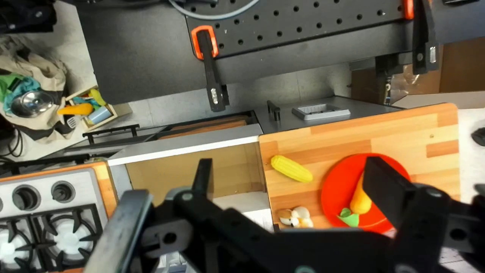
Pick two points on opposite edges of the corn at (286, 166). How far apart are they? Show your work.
Real span ≈ 9.5 cm
Opposite edges: (271, 159), (312, 179)
Span in pixels = √((312 − 271)² + (179 − 159)²) = 46 px
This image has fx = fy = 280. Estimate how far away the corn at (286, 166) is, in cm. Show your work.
Depth = focal length × real span / span in pixels = 280 × 9.5 / 46 = 57.8 cm
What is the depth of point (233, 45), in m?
0.366
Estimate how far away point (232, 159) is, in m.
0.671
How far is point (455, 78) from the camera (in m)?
1.041
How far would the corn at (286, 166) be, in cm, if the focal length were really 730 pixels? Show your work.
Depth = focal length × real span / span in pixels = 730 × 9.5 / 46 = 150.8 cm
